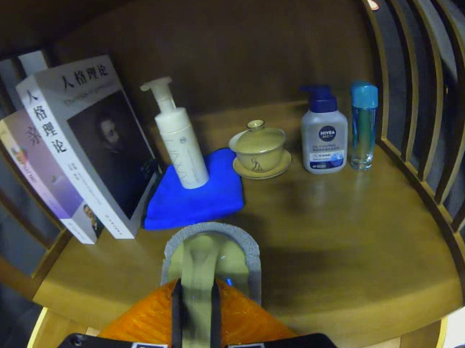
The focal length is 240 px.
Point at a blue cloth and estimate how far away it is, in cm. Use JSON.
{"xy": [182, 207], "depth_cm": 29.9}
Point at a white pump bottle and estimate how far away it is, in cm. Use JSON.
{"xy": [175, 128], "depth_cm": 28.2}
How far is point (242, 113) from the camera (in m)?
0.35
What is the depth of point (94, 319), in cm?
20.9
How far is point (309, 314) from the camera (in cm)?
16.2
